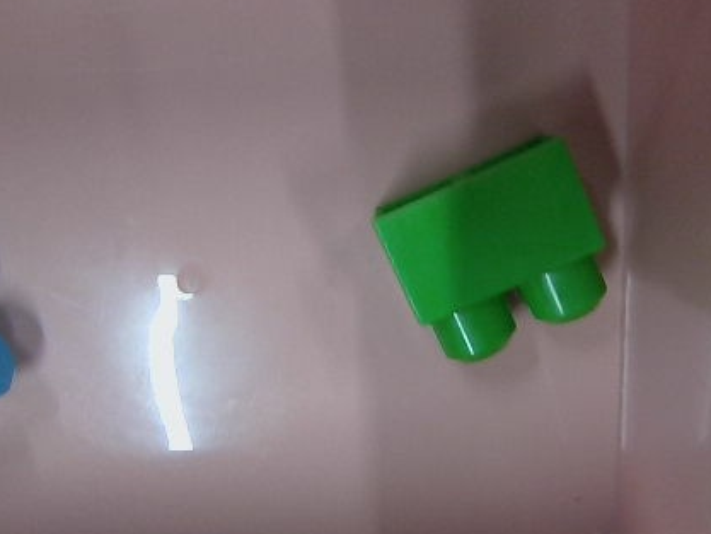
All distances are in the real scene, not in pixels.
Measure how far point (285,214) and point (348,439) are from each other. 0.087 m
how far between point (62,181) and point (41,0) 0.059 m
How far is point (488,365) from point (224,531)? 0.121 m
For this image, determine the depth of point (348,439). 0.294 m
For this image, determine the depth of point (224,531). 0.305 m
For this image, determine the depth of point (285,214). 0.279 m
